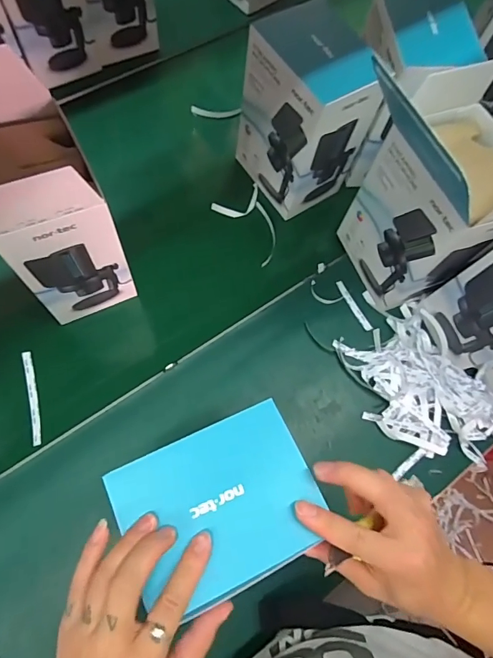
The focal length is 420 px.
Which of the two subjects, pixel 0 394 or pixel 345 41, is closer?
pixel 345 41

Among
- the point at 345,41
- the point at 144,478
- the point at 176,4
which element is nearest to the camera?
the point at 144,478

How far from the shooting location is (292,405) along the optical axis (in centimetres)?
60.1

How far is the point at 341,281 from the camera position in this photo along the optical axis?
0.659 meters

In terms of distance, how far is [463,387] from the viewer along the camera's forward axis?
609mm

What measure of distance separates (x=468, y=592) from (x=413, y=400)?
295mm

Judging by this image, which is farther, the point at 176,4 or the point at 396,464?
the point at 176,4

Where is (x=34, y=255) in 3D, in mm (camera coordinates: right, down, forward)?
(-220, -77, 436)

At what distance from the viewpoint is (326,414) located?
59.7cm

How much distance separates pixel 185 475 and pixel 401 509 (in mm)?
164

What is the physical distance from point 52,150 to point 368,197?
0.387 metres

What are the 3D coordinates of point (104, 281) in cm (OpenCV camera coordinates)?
(-18.5, -6.2, 55.0)

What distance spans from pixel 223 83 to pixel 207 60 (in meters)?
0.058

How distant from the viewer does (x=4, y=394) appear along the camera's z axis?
66.5 centimetres

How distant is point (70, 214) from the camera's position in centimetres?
39.7

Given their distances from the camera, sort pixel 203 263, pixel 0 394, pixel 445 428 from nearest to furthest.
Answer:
pixel 445 428 → pixel 0 394 → pixel 203 263

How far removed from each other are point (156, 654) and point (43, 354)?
0.542 m

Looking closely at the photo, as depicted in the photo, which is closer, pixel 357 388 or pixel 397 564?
pixel 397 564

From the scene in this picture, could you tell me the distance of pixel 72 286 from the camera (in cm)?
52.4

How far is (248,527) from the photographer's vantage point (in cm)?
31.6

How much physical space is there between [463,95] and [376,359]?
34.0cm

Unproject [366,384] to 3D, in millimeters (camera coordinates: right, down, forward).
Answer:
(169, 79, 604)

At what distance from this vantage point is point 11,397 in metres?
0.672
